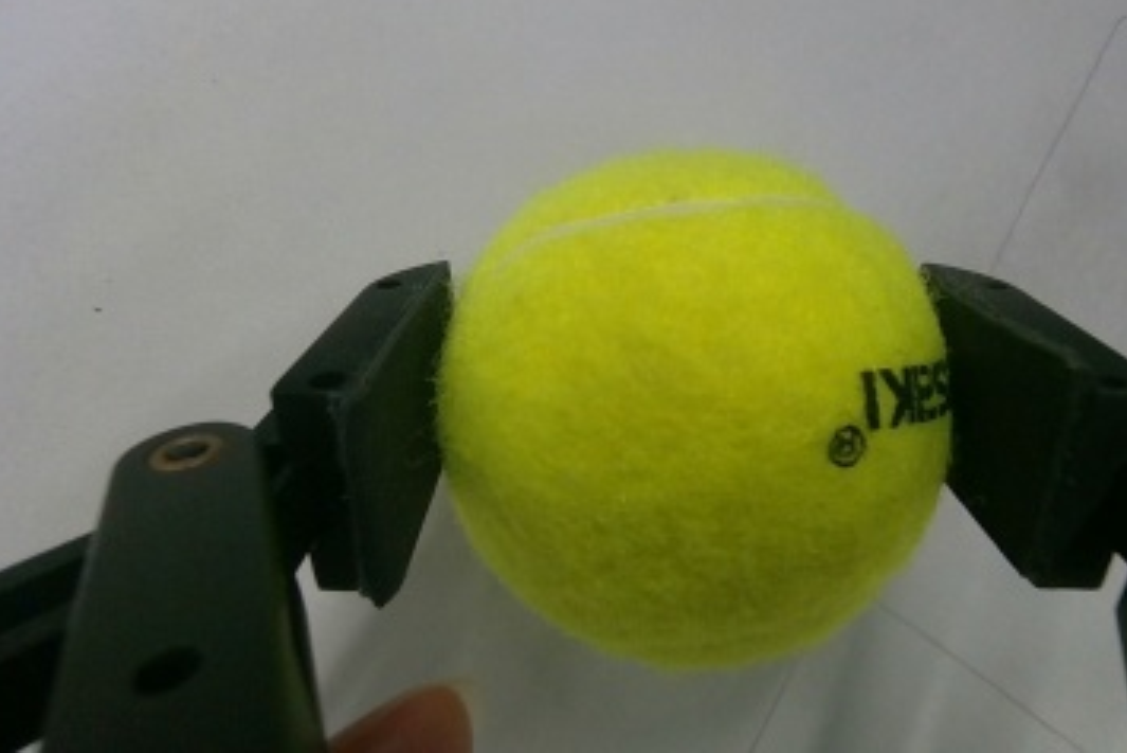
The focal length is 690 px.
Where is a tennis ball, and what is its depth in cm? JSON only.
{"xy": [696, 420], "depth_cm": 7.2}
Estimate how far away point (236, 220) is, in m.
0.128
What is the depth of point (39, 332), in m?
0.115
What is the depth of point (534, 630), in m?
0.116
